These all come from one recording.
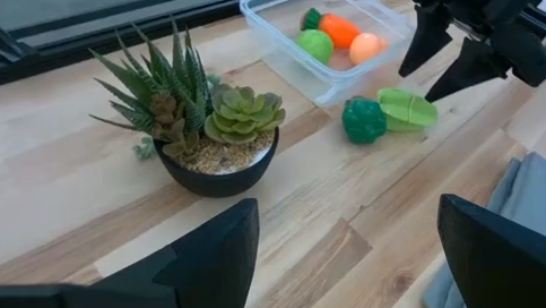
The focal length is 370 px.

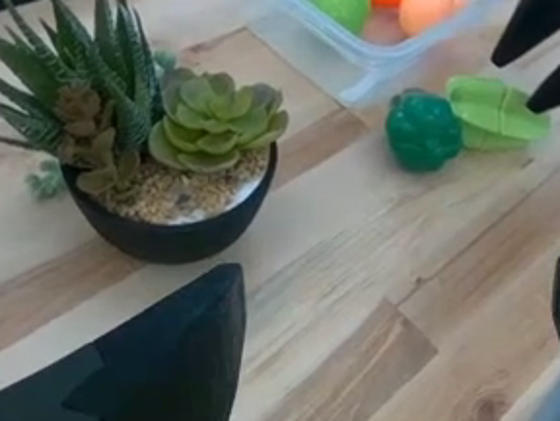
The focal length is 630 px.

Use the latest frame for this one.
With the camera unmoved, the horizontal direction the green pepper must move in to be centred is left.
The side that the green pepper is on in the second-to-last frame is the right.
